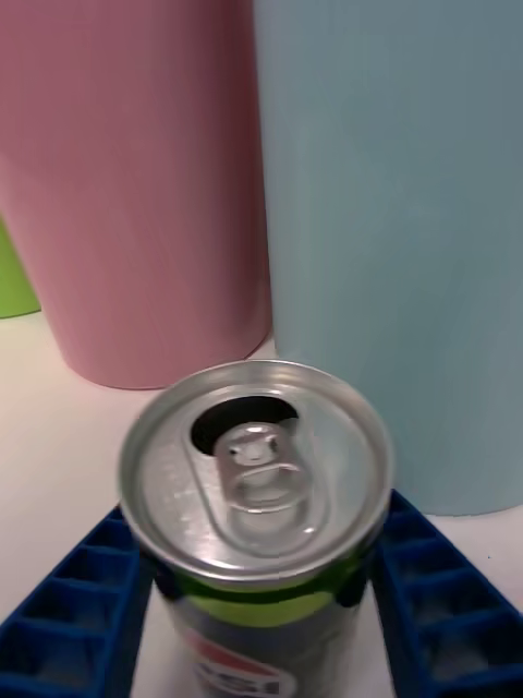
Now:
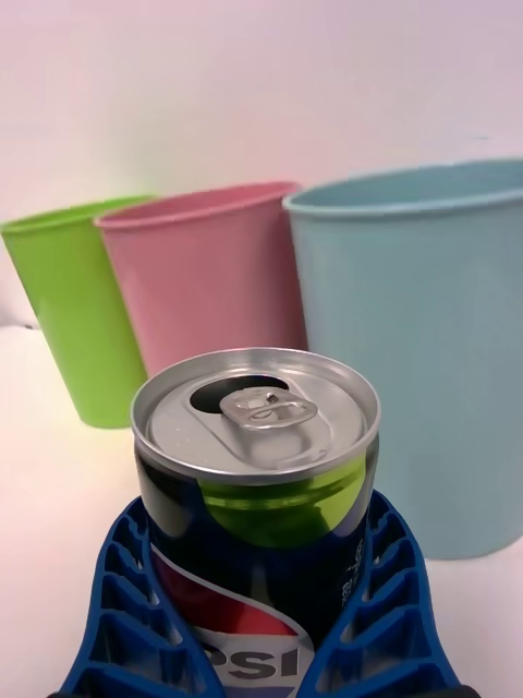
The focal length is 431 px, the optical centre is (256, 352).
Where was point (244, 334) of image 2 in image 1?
[149, 135]
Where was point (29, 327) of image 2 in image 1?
out of view
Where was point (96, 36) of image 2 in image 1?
out of view
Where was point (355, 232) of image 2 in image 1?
out of view
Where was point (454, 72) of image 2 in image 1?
out of view
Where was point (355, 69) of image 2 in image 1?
out of view
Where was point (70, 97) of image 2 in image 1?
out of view
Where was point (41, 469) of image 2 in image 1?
out of view
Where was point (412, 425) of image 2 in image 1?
[446, 283]
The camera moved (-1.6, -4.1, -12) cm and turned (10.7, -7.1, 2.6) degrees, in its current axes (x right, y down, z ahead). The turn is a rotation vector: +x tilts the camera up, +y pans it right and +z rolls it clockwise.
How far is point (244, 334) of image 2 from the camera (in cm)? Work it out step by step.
Same point in image 1: (149, 135)
Lens distortion: small
Without the rotation = (149, 135) rotated by (-10.7, 7.1, -2.6) degrees = (203, 235)
Disparity in y = 235 - 334 = -99 px
Pixels from centre = 235 - 352 = -117 px
Depth = (focal length × move down - pixels from centre × move ahead) / disparity = (431 × (-4.1) - (-117) × (-12)) / (-99) = (-1767.1 - 1404) / (-99) = -3171.1 / (-99) = 32.0 cm
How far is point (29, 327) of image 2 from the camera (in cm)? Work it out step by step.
Same point in image 1: out of view, so can't triangulate
Depth ≈ 87.8 cm
